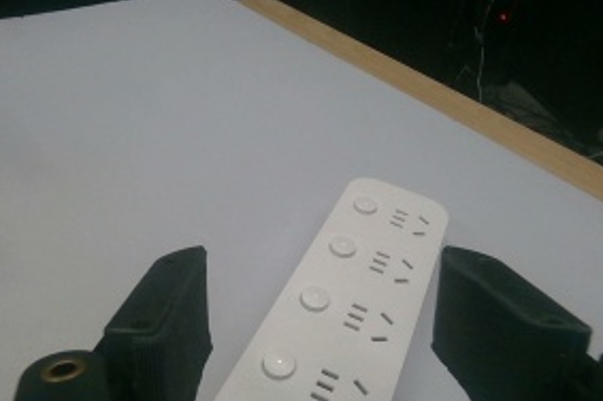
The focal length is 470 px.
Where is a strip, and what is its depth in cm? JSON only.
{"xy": [344, 338], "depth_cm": 22.1}
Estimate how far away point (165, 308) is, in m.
0.08
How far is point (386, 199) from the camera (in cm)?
30.0
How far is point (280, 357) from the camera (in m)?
0.21
